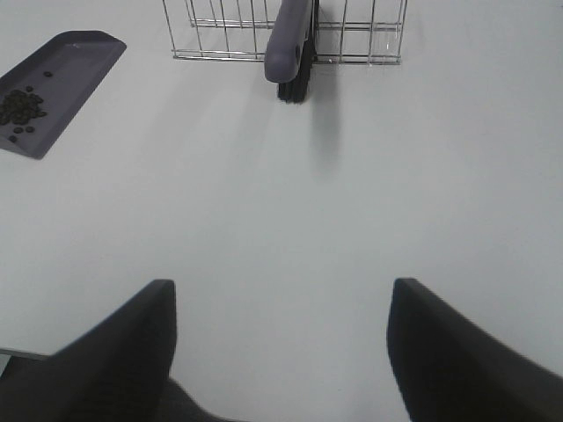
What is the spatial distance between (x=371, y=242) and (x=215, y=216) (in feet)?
0.494

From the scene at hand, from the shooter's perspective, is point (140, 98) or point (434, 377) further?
point (140, 98)

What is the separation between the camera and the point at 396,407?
31.7 cm

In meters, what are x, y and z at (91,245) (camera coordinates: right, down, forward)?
(-0.178, 0.047, 0.413)

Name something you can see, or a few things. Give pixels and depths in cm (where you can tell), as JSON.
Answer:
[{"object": "wire rack", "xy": [229, 31]}, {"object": "brush", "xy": [292, 40], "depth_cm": 37.3}]

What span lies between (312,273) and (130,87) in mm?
344

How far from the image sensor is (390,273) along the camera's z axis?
15.02 inches

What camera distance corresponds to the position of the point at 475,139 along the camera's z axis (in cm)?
47.5

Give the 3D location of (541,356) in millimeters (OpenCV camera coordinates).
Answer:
(195, 121, 334)

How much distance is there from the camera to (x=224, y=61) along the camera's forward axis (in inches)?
22.97

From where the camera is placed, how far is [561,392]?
69 mm

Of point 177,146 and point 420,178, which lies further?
point 177,146

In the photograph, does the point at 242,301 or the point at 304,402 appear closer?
the point at 304,402

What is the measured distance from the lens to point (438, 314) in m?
0.096

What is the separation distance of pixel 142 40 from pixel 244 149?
267 mm

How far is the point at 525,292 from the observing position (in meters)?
0.366

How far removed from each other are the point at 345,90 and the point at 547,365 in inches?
13.77

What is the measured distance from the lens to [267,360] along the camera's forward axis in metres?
0.341
